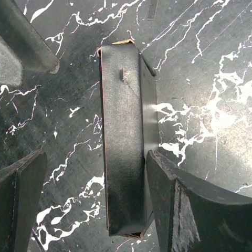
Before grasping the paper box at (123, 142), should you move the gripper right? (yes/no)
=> yes
